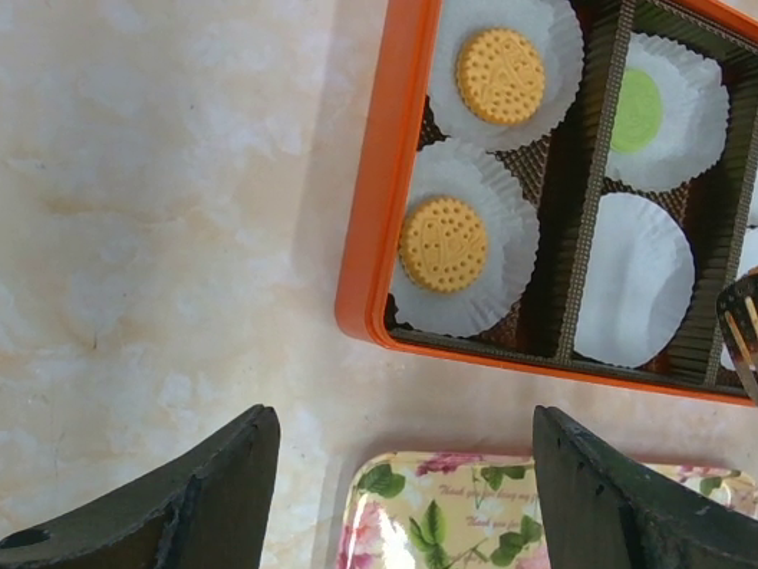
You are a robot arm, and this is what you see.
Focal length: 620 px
1. If each half of the frame held a separate inventory, which half's inventory, left or right, would contain the orange cookie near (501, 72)?
Right.
2. Taking the orange cookie as zero, is the gripper's sideways error toward the camera's left or right?
Left.
